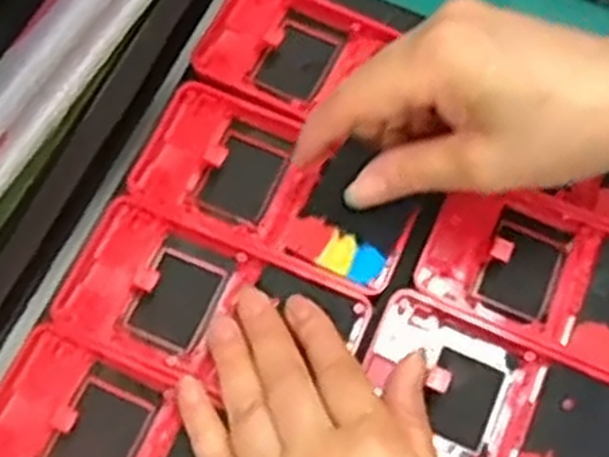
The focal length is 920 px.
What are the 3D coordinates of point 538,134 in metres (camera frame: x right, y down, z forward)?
(0.086, -0.035, 0.334)

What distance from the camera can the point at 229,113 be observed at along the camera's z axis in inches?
16.86

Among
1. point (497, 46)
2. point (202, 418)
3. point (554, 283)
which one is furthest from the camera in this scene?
point (554, 283)

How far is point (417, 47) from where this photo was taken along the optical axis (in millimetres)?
335

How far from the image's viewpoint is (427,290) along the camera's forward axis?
1.315 feet

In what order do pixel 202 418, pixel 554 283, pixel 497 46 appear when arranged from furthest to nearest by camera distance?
pixel 554 283 → pixel 202 418 → pixel 497 46

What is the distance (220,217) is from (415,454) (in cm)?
13.8

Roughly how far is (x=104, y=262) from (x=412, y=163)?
0.463ft

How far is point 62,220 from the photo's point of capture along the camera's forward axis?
46.1cm

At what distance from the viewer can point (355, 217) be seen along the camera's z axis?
0.393 metres

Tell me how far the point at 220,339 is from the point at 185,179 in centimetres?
7.8

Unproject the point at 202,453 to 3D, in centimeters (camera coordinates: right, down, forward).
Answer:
(-3.8, 8.4, 36.1)

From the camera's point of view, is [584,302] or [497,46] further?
[584,302]

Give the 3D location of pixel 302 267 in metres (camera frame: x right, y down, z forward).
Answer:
(-0.001, 0.016, 0.401)

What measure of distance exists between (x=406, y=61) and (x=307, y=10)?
4.93 inches

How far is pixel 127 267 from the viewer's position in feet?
1.349

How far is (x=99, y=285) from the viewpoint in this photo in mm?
405

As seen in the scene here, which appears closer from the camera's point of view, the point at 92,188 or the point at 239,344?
the point at 239,344

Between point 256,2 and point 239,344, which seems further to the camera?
point 256,2

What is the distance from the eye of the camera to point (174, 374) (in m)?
0.380

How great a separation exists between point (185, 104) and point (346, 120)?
3.92 inches

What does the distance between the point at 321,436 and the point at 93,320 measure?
0.118 meters

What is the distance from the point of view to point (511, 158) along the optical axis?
340 millimetres
